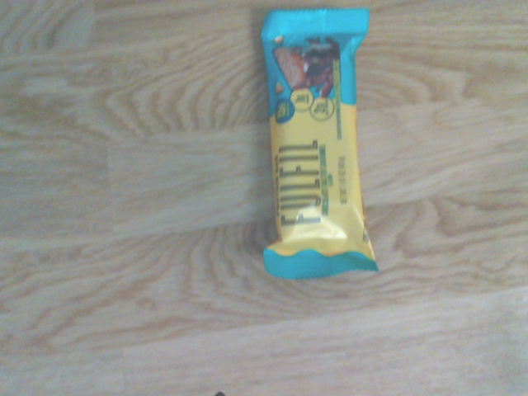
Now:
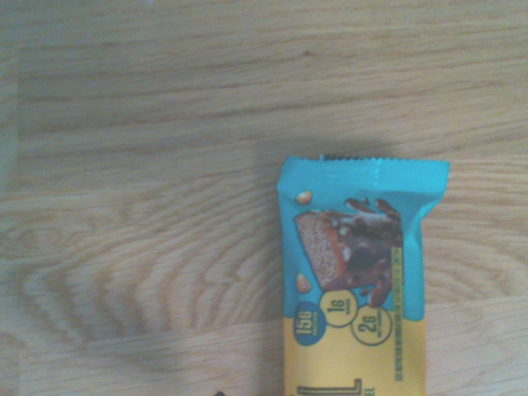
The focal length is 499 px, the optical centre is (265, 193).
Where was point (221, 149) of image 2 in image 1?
[224, 16]
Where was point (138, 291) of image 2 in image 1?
[177, 105]
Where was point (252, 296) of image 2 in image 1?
[249, 107]
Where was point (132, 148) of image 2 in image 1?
[166, 16]
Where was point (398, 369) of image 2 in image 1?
[338, 132]
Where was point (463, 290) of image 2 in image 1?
[384, 100]
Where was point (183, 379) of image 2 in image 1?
[209, 156]
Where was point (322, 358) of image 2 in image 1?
[293, 129]
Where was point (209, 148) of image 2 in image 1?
[216, 15]
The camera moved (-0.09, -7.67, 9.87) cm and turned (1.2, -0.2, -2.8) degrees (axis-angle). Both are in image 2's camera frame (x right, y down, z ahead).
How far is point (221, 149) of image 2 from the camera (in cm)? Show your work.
Same point in image 1: (224, 16)
Lens distortion: small
With the camera's turn undone = (224, 16) rotated by (-1.2, 0.2, 2.8) degrees = (234, 26)
Disparity in y = 26 - 149 = -123 px
Pixels from centre = 26 - 193 = -167 px
Depth = (focal length * move down - pixels from centre * move ahead) / disparity = (499 * (-7.67) - (-167) * 9.87) / (-123) = (-3827.33 - (-1648.29)) / (-123) = -2179.04 / (-123) = 17.7 cm
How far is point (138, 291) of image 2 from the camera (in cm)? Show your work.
Same point in image 1: (177, 105)
Lens distortion: small
With the camera's turn undone = (177, 105) rotated by (-1.2, 0.2, 2.8) degrees = (183, 112)
Disparity in y = 112 - 291 = -179 px
Pixels from centre = 112 - 193 = -81 px
Depth = (focal length * move down - pixels from centre * move ahead) / disparity = (499 * (-7.67) - (-81) * 9.87) / (-179) = (-3827.33 - (-799.47)) / (-179) = -3027.86 / (-179) = 16.9 cm
